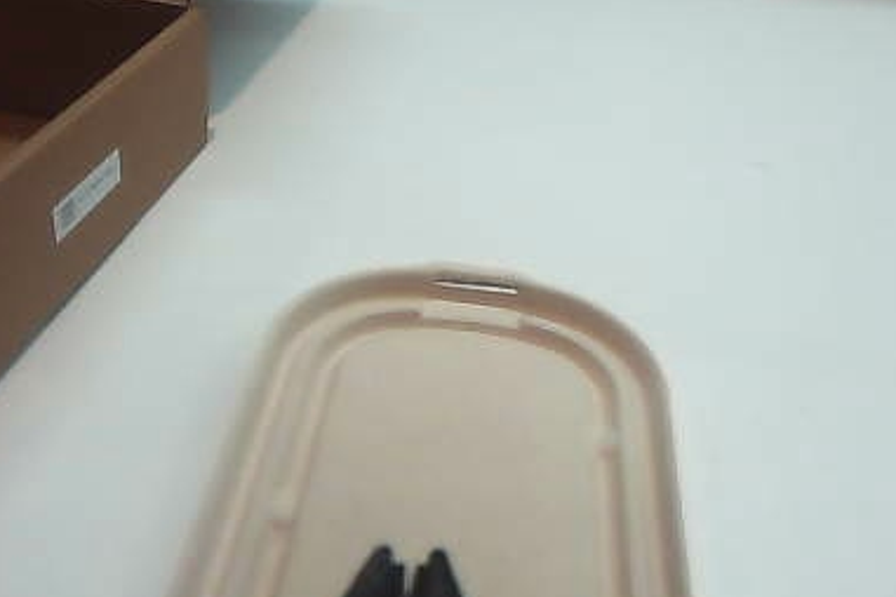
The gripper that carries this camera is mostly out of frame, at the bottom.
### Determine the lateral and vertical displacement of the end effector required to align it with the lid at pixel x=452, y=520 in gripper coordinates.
10 mm to the left / 148 mm down.

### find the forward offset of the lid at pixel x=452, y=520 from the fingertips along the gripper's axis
135 mm.

